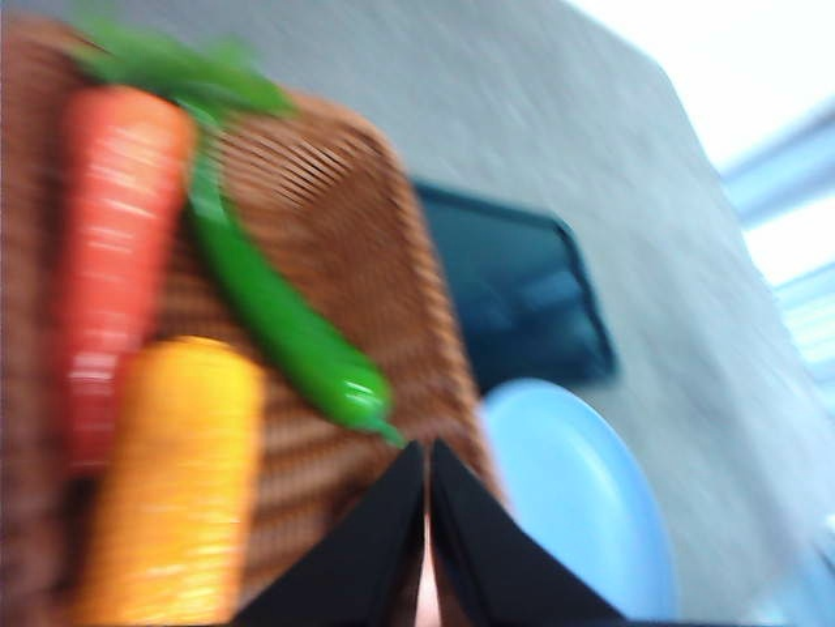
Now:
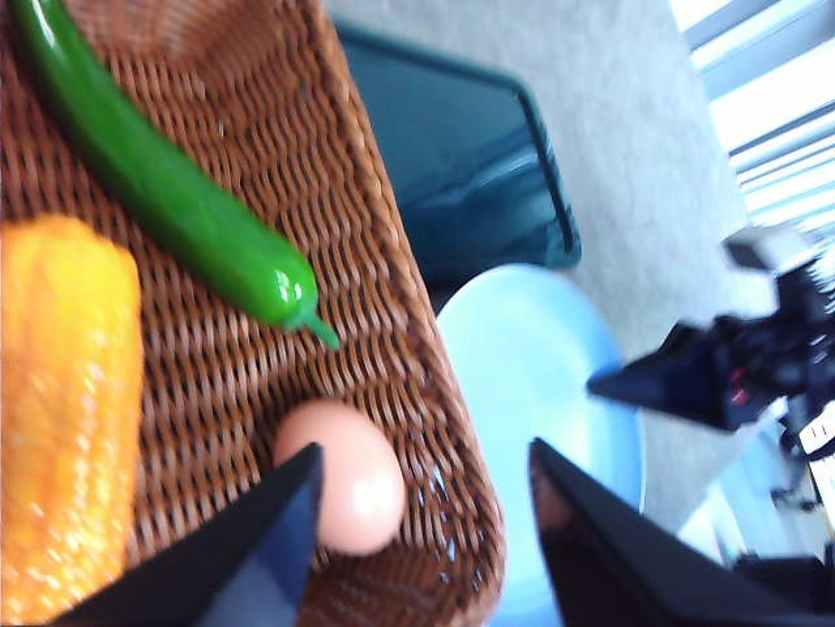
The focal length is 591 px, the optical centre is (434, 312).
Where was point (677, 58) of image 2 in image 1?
[712, 194]
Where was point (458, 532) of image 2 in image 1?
hidden
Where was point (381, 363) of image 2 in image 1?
hidden
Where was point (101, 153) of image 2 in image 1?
[233, 289]
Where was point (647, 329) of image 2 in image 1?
[690, 449]
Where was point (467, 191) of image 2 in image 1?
[514, 315]
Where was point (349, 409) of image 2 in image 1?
hidden
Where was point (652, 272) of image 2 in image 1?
[694, 393]
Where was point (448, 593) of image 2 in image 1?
out of view
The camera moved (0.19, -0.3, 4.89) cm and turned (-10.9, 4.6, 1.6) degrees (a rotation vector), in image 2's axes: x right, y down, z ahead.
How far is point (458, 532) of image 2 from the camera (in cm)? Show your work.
Same point in image 1: hidden, so can't triangulate
Estimated depth ≈ 24.1 cm
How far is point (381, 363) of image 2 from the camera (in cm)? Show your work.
Same point in image 1: hidden, so can't triangulate
Estimated depth ≈ 24.8 cm
